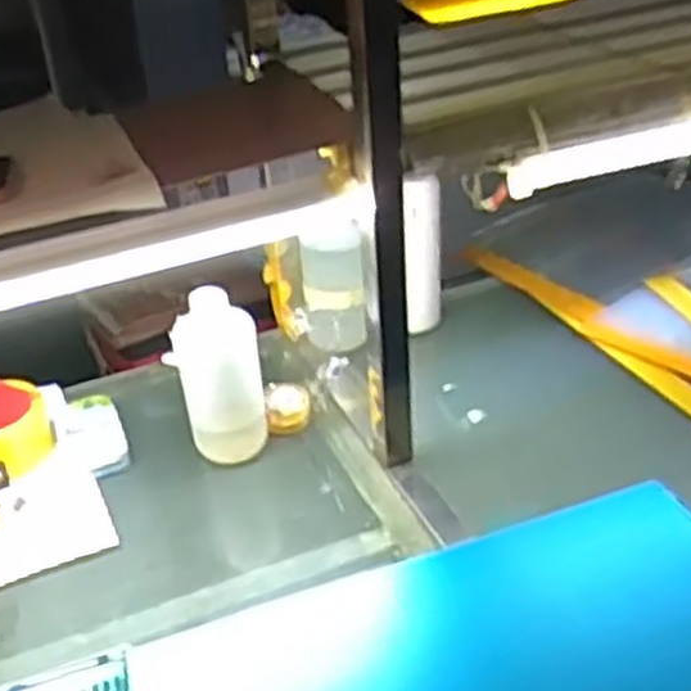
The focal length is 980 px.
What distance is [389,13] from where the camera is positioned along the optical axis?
2.380ft

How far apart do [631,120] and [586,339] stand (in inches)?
13.17

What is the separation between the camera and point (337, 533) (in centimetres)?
89.4

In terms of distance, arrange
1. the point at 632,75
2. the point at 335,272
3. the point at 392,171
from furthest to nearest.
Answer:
the point at 335,272 → the point at 632,75 → the point at 392,171

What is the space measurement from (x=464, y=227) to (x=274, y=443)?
502mm

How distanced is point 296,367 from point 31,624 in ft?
1.395

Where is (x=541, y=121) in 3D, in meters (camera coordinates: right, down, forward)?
(0.161, -0.185, 0.832)

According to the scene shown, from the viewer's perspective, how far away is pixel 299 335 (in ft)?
3.764

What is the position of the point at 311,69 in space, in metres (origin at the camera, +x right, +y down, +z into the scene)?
(-0.034, -0.266, 0.962)

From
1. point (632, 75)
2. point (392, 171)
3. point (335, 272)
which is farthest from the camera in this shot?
point (335, 272)

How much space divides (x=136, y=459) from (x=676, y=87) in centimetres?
60.9

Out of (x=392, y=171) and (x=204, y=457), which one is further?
(x=204, y=457)

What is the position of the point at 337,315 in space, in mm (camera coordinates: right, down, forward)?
(-10, -32, 1073)

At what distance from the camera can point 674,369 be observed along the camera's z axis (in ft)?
3.445

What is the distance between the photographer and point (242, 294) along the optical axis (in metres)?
1.746

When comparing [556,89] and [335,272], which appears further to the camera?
[335,272]

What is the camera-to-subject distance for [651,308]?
3.839ft

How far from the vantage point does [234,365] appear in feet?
3.018

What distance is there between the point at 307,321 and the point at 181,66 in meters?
1.025

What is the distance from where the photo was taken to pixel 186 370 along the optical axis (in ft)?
3.035

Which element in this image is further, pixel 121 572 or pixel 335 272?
pixel 335 272

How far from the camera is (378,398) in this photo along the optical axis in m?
0.918

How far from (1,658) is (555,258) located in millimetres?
940
